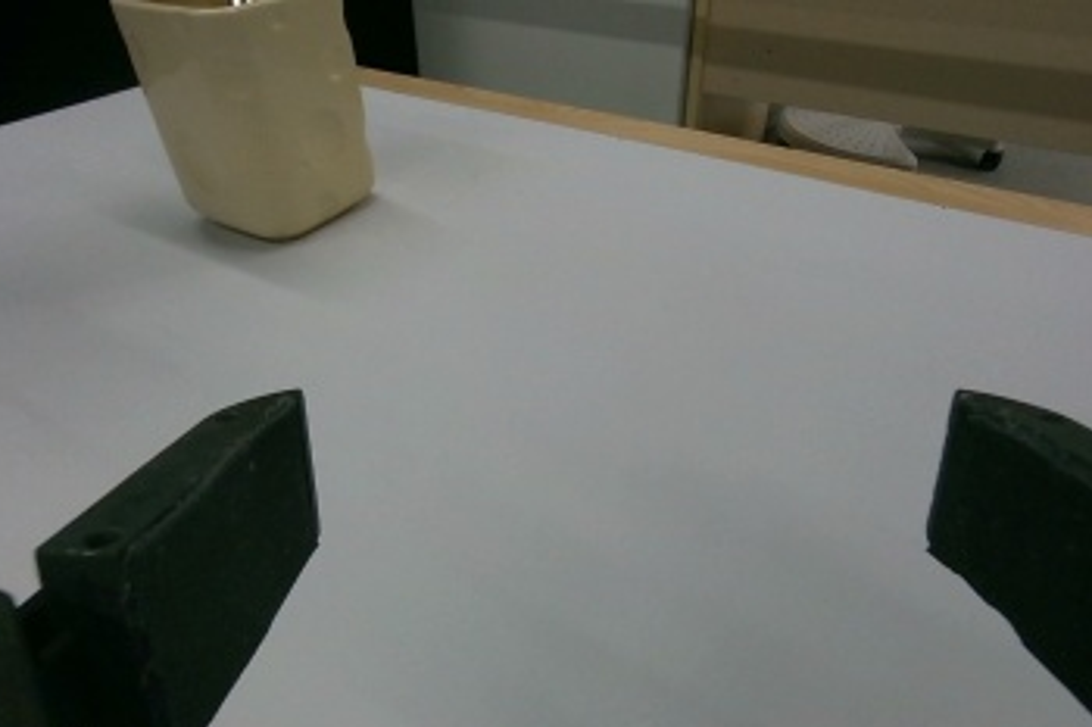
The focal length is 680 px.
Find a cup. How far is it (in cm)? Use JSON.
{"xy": [248, 70], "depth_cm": 29.1}
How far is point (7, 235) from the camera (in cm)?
35.9
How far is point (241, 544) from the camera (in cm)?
7.5
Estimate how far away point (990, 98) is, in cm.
120.7
